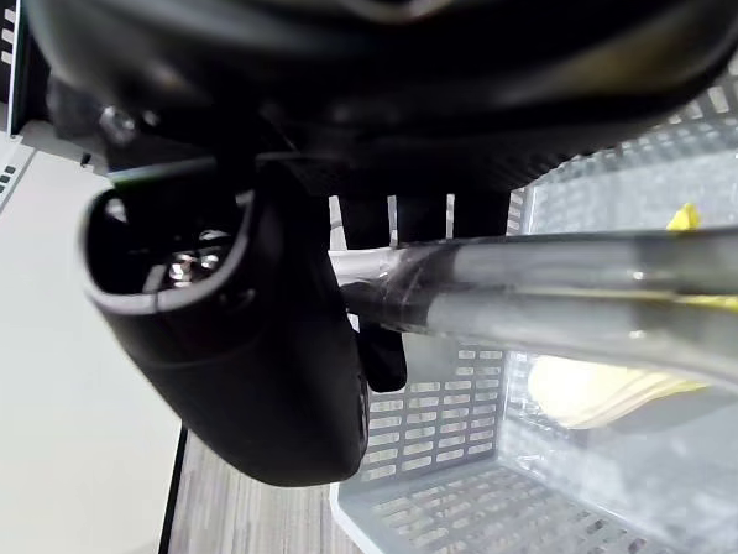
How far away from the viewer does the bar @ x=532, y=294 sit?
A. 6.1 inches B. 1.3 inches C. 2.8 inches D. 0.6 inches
C
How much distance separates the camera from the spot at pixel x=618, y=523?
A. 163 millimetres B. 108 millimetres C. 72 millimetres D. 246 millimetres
D
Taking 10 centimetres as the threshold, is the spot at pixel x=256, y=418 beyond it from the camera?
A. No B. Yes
A
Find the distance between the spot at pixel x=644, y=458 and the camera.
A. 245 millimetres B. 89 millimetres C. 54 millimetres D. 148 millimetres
A
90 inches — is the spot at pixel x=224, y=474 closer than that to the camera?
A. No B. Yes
B
